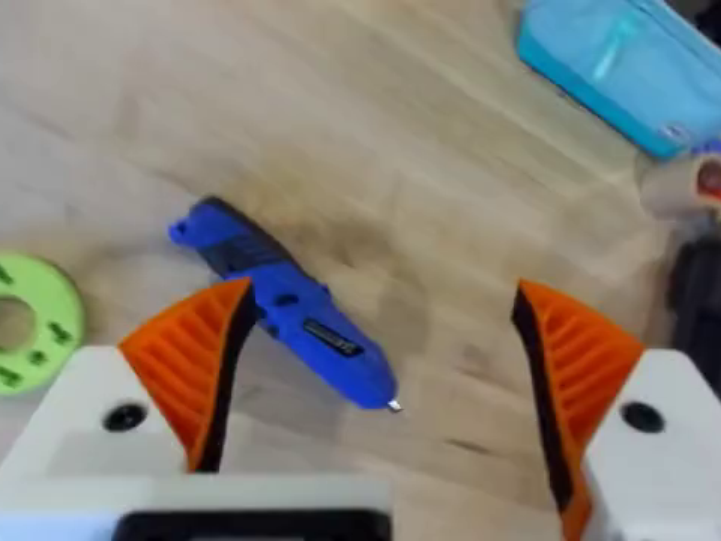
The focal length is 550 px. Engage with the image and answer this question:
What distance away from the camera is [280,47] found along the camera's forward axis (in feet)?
1.398

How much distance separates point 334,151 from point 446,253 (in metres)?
0.133

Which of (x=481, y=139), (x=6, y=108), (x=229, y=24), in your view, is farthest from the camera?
(x=481, y=139)

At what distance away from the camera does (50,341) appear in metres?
0.364

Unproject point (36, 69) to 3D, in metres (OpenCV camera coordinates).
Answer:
(-0.217, -0.135, 0.370)

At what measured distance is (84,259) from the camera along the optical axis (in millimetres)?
387

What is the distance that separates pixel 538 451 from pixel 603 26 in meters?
0.381

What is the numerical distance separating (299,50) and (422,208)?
163mm

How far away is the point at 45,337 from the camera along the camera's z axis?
36.3 centimetres

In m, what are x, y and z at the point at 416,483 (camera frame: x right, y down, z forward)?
(0.049, 0.185, 0.479)

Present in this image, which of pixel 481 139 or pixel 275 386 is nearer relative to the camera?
pixel 275 386

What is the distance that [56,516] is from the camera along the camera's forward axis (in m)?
0.101

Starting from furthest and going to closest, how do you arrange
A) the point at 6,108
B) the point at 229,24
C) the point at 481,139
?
the point at 481,139
the point at 229,24
the point at 6,108

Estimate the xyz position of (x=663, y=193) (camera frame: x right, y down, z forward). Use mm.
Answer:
(298, -76, 535)

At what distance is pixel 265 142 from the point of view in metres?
0.426

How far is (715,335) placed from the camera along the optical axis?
53.7 centimetres

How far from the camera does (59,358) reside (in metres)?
0.368

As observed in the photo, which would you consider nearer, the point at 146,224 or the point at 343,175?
the point at 146,224

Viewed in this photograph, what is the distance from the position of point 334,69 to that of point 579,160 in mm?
256

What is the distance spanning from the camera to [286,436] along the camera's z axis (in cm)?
44.0

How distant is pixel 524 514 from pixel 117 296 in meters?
0.408

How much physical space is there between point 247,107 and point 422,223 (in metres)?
0.173

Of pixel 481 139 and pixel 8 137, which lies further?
pixel 481 139
